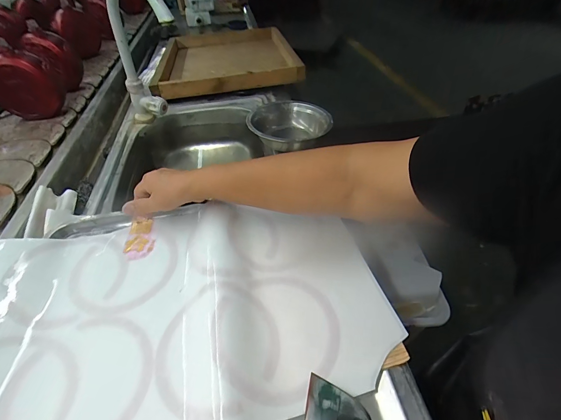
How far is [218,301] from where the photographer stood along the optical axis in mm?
349

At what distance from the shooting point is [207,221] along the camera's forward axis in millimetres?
444

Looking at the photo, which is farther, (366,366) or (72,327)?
(72,327)

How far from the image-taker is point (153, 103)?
0.689 m

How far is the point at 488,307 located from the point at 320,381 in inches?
42.49

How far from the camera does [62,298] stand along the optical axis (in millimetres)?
379

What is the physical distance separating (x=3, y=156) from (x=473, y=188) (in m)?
0.834

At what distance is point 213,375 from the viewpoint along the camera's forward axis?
0.297 m

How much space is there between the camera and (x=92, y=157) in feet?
2.218

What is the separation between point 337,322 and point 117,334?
254 mm

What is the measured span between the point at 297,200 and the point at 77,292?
0.308 m

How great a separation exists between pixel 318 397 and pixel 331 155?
0.253 meters

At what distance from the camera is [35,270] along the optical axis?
39.4 cm

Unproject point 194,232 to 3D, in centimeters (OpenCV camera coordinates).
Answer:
(-12.5, 3.3, 43.7)

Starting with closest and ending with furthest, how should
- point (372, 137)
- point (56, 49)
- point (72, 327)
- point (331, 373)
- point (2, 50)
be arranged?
point (331, 373) → point (72, 327) → point (2, 50) → point (56, 49) → point (372, 137)

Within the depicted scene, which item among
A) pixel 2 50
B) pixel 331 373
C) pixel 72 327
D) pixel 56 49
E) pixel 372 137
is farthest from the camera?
pixel 372 137

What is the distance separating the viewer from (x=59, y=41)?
2.496ft

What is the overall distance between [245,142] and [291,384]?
2.174 ft

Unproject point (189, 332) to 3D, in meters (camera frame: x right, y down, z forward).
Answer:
(-0.101, 0.137, 0.334)

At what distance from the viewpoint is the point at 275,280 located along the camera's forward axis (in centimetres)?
38.4

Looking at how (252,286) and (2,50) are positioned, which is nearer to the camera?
(252,286)

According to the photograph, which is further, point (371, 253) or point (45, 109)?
point (371, 253)

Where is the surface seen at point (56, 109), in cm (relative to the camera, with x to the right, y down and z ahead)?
(-52.5, -23.6, 70.6)
